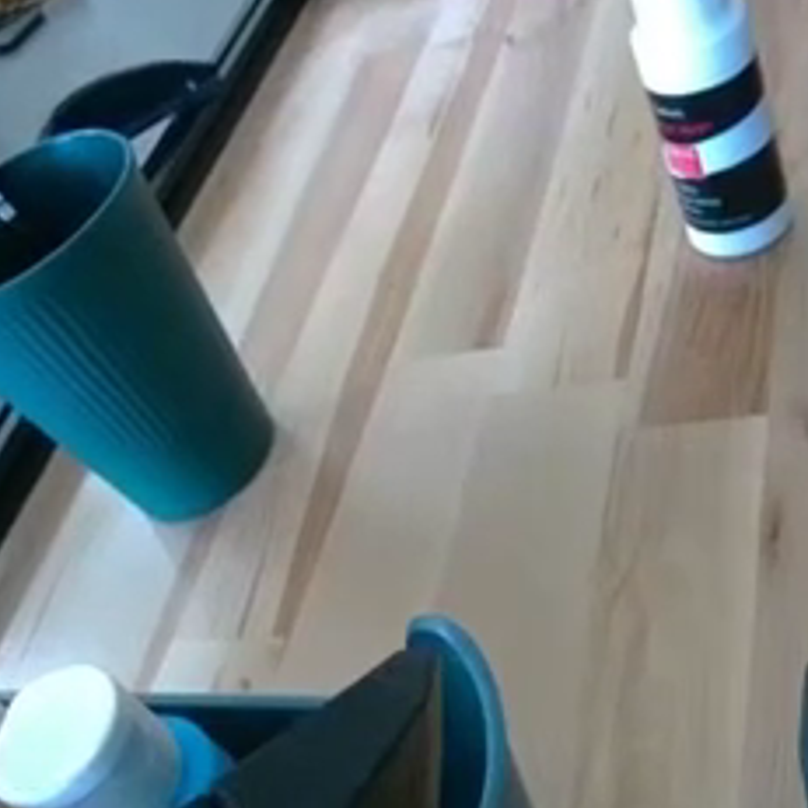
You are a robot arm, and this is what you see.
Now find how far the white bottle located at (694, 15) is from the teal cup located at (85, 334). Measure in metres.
approx 0.19 metres
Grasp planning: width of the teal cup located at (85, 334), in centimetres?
Something like 7 centimetres.
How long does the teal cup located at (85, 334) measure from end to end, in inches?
4 inches end to end.
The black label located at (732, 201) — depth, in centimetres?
The camera is 35 centimetres from the black label located at (732, 201).
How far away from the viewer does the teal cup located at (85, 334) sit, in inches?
That's 12 inches.
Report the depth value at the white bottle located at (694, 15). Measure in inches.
It's roughly 12 inches from the lens.
